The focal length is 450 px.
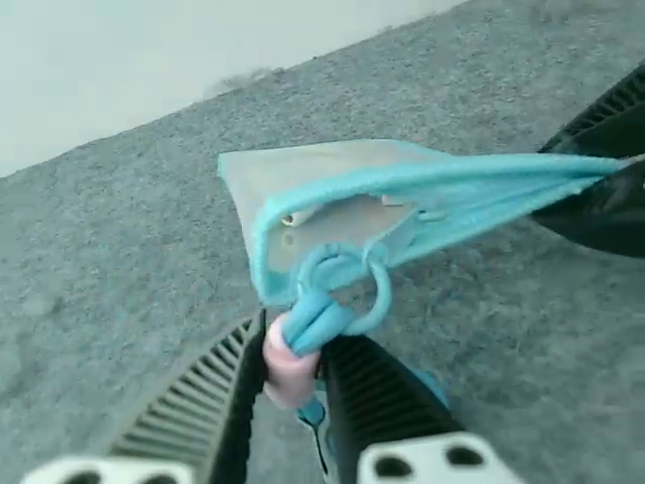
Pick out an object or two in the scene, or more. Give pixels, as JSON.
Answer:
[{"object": "blue ring", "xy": [342, 277]}]

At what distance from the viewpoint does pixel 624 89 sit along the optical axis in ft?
0.467

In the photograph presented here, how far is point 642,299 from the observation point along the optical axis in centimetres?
20.6

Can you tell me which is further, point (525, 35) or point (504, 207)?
point (525, 35)

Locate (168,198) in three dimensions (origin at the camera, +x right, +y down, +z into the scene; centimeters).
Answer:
(-11.5, -3.4, 34.6)

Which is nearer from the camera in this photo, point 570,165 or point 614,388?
point 570,165

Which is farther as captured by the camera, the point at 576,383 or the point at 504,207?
the point at 576,383

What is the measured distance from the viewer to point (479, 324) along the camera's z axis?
217 mm

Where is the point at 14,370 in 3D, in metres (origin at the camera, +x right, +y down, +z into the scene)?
(-0.179, 0.074, 0.266)

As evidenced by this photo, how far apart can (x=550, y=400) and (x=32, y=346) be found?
282mm

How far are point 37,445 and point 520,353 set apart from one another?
238mm

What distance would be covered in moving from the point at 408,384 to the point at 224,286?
0.631 feet

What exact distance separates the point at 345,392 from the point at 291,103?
34.0 centimetres

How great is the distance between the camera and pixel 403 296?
0.777ft

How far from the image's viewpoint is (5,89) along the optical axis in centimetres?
37.9

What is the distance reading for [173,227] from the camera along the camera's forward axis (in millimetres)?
320

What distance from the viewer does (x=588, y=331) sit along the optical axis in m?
0.203

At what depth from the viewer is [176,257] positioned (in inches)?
11.74
